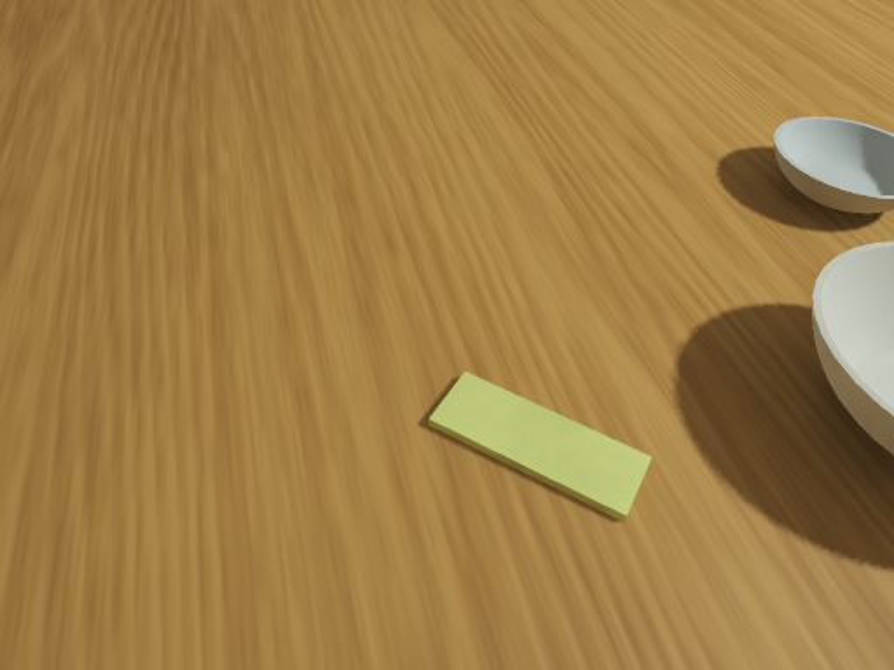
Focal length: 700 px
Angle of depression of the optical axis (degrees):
45
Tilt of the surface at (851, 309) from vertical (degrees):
39
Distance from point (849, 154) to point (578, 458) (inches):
11
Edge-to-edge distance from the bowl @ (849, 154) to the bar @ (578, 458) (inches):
8
